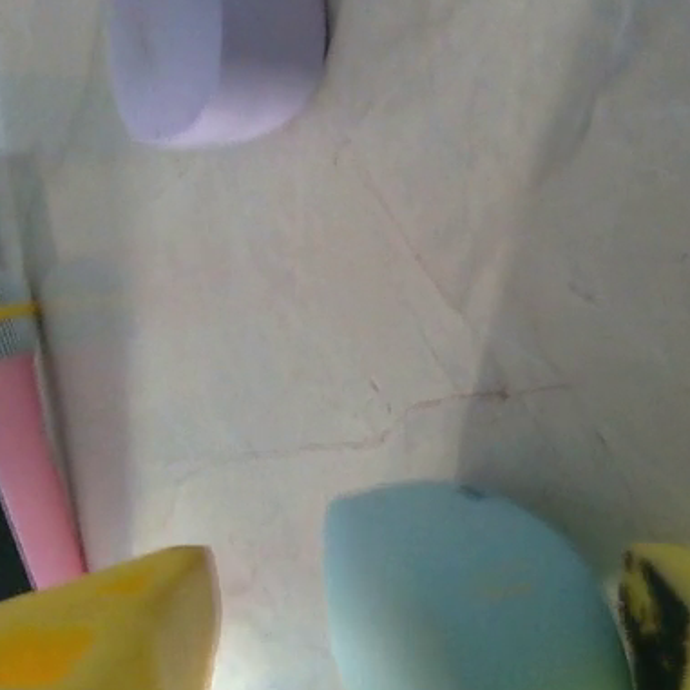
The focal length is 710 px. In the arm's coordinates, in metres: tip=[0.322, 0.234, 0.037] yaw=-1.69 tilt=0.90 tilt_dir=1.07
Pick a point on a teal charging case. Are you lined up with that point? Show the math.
Teal charging case: at (469, 620)
Where the gripper would land, going straight down: (417, 582)
Error right in the image ≈ 0.009 m
Error up in the image ≈ -0.001 m
Image right, in the arm's axes = (cos(yaw), sin(yaw)) = (cos(-1.69), sin(-1.69)) = (-0.119, -0.993)
Image up, in the arm's axes = (-sin(yaw), cos(yaw)) = (0.993, -0.119)
Move = error right * image right + error up * image up = 0.009 * (-0.119, -0.993) + (-0.001) * (0.993, -0.119) = (-0.002, -0.009) m
New position = tip + move = (0.322, 0.234) + (-0.002, -0.009) = (0.320, 0.225) m
Distance to move = sqrt((-0.002)^2 + (-0.009)^2) = 0.009 m
Lined up (within 0.02 m)? 0.009 < 0.02, so yes
